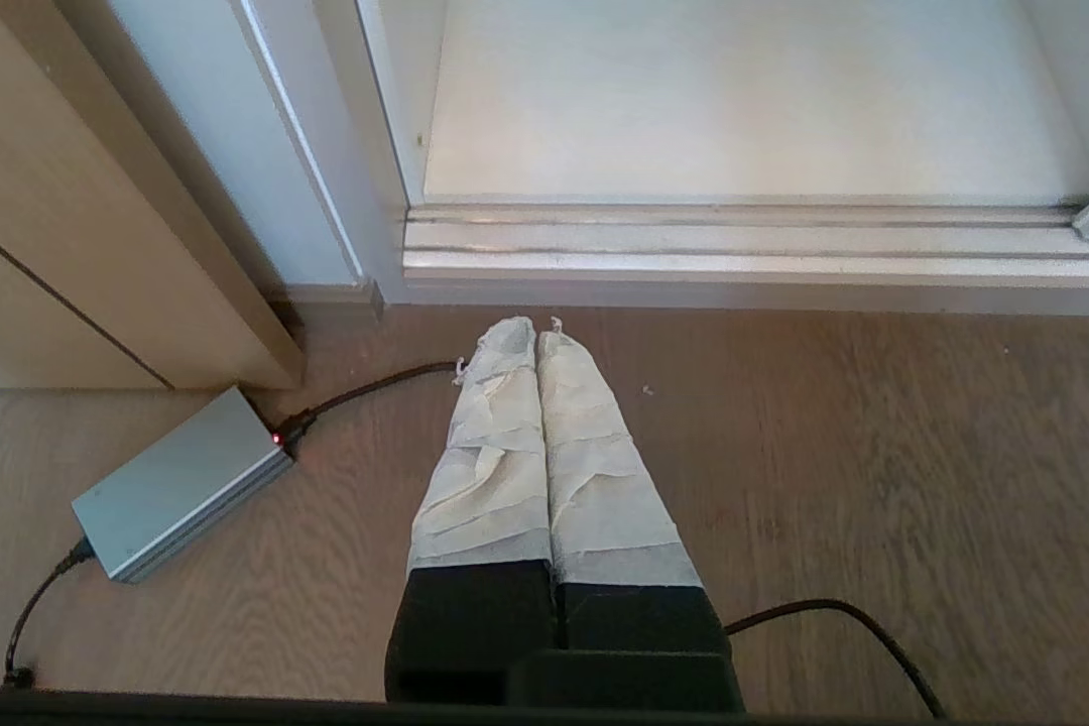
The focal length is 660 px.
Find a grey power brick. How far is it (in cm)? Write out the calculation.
Position in the image: (178, 483)
Edges: (92, 550), (264, 425)
Size in pixels = √((264 − 92)² + (550 − 425)²) = 213 px
Actual size ≈ 21.3 cm
Depth = focal length × actual size / size in pixels = 660 × 21.3 / 213 = 66.0 cm
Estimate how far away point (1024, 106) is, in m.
0.791
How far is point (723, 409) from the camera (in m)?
0.739
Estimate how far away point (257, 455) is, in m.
0.695
